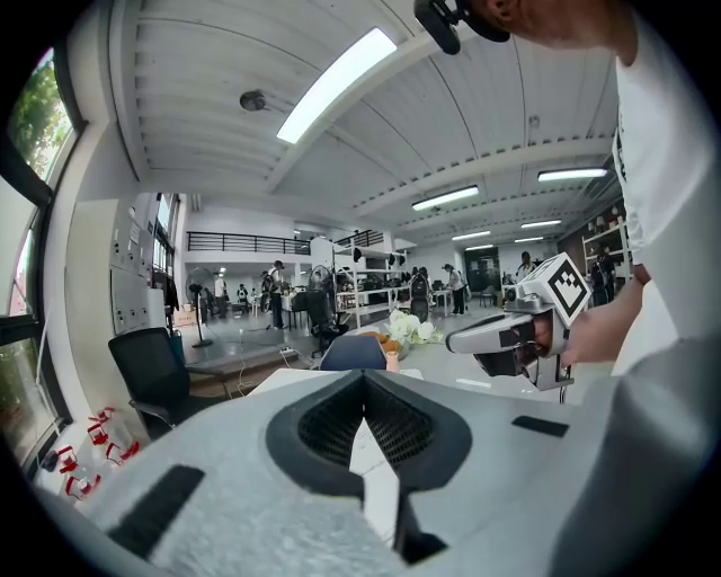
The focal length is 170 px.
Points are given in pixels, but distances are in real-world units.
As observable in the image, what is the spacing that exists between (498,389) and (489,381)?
0.175 meters

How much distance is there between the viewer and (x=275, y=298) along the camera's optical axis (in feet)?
11.514

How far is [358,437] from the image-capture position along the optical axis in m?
0.372

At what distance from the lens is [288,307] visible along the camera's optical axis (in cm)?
350.3

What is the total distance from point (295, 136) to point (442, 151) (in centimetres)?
190.8

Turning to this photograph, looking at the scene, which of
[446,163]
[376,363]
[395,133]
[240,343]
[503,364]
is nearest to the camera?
[503,364]

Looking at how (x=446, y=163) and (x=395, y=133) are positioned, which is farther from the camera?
(x=446, y=163)

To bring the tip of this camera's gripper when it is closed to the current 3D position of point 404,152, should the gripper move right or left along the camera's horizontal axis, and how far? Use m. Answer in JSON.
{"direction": "right", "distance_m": 0.602}

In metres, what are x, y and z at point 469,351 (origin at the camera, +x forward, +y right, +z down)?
(0.178, 0.132, 0.078)

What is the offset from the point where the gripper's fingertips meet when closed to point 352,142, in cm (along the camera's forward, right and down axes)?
(151.9, -10.0, -173.2)

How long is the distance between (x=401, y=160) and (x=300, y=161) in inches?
56.42

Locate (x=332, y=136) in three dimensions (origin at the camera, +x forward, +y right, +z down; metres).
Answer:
(1.592, -0.316, -1.750)

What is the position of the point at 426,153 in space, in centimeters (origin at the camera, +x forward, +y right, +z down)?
(192.0, 92.1, -184.8)

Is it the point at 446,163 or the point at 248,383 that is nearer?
the point at 248,383

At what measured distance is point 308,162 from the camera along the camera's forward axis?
2014 millimetres

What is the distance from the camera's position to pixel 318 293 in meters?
2.565

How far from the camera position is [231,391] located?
4.728 feet

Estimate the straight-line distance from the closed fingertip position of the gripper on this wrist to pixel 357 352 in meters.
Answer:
1.006

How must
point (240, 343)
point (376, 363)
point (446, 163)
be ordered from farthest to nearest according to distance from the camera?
point (240, 343)
point (446, 163)
point (376, 363)

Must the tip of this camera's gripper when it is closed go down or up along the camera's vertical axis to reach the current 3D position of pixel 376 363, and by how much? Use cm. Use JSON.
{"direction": "down", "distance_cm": 41.2}

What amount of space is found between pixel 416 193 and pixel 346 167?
1315mm

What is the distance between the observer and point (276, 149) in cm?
162.2

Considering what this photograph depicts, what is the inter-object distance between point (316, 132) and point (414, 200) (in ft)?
8.377

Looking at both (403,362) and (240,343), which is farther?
(240,343)

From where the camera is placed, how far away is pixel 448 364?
2.065 m

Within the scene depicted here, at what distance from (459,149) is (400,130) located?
91.9 cm

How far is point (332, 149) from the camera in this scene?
181.2 cm
